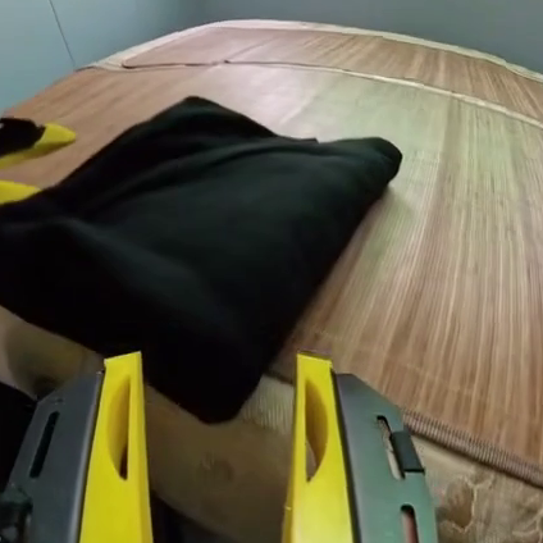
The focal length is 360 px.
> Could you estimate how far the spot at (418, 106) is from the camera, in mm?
621mm
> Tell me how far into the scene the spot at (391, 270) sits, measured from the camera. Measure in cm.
30.3cm
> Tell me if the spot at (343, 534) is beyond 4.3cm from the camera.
Yep
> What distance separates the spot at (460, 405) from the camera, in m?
0.212m
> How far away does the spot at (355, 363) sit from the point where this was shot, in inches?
9.3in
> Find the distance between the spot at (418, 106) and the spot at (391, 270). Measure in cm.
47.2cm
